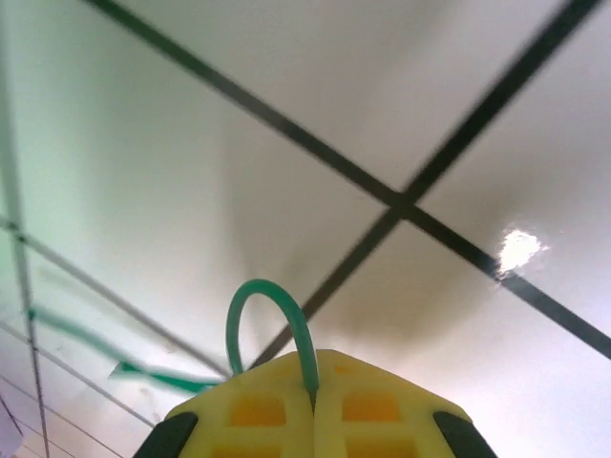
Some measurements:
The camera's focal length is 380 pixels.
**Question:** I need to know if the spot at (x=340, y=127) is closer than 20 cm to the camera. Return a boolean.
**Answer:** true

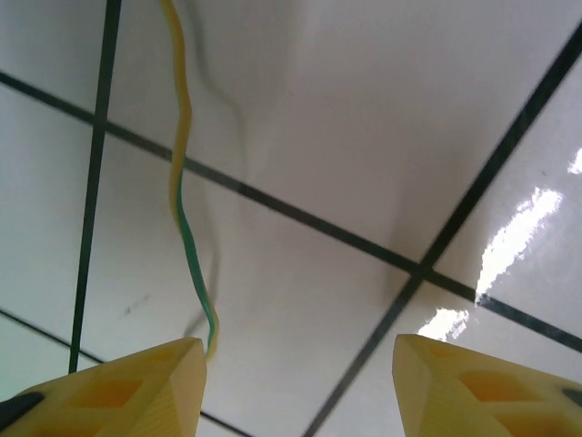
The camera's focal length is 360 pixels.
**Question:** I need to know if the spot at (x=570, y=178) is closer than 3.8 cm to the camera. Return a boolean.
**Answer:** false

